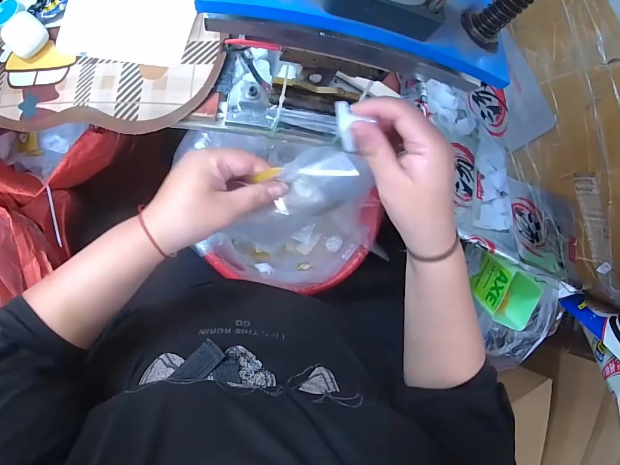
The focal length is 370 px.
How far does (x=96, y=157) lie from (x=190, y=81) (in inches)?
9.14

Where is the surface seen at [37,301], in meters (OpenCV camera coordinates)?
(-0.247, 0.059, 0.262)

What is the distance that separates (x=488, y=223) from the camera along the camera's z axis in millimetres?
465

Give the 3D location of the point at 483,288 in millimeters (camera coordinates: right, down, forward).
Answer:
(276, 77, 520)

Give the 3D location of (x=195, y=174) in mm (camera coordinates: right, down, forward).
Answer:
(-94, -50, 293)

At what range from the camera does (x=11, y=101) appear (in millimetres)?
347

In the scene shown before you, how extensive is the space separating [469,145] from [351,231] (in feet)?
0.830

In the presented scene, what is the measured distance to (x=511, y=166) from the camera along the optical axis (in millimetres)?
393

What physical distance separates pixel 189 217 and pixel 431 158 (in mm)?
197

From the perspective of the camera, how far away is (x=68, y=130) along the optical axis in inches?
19.90

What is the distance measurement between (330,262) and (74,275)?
46.8 centimetres

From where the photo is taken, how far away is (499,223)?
18.18 inches

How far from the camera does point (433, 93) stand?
45.0 centimetres

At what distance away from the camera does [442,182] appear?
10.72 inches

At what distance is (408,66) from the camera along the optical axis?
0.306m

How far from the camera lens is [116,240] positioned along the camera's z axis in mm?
287
